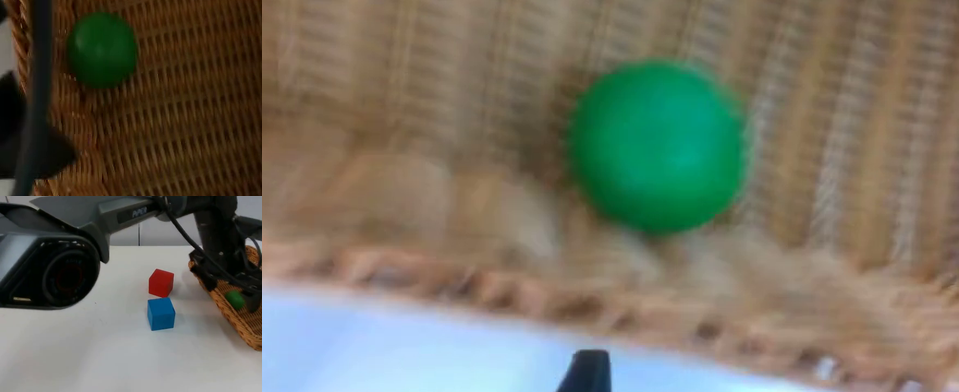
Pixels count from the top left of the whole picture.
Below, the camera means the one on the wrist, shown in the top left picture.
Hey, how wide's the ball at (103, 48)? A rough figure will do. Say it as you would aloud.
Four centimetres
Let me know the depth of the ball at (103, 48). A rough figure will do. Say it as you would aloud.
Thirty-four centimetres
